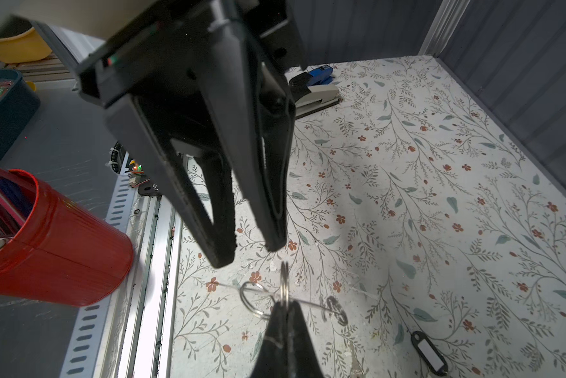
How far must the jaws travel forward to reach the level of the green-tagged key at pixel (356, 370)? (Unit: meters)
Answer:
0.086
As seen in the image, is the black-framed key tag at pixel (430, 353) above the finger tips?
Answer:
no
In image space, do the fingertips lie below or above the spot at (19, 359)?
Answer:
above
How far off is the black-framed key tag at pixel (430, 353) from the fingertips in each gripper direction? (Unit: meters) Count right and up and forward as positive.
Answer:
+0.187, -0.216, +0.098
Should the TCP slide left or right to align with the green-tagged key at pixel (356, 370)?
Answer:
right
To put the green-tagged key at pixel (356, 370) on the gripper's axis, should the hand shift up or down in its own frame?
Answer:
down
